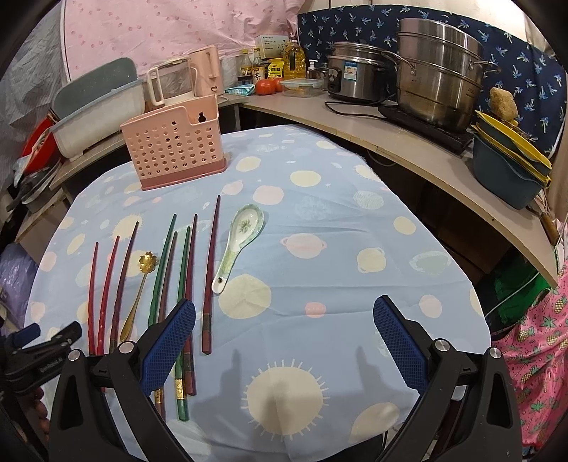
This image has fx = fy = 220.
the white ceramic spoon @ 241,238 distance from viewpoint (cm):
27
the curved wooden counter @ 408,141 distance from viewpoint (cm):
45
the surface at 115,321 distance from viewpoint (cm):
18
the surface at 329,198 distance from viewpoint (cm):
33
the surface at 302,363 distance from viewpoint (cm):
17
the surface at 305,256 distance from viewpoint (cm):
25
